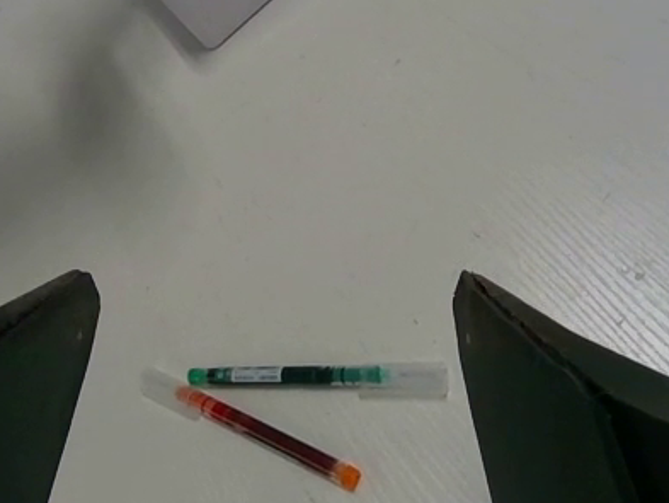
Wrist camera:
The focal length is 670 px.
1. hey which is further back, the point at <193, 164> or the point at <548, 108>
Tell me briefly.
It would be the point at <193, 164>.
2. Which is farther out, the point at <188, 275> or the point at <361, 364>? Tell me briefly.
The point at <188, 275>.
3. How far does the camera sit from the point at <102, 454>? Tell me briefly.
38 centimetres or so.
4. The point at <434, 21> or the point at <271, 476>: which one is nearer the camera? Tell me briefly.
The point at <271, 476> is in front.
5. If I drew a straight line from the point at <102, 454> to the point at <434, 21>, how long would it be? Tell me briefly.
Around 32 centimetres.
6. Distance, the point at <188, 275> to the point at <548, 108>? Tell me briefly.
Looks like 23 centimetres.
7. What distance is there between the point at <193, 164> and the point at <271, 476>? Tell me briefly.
Estimated: 21 centimetres.
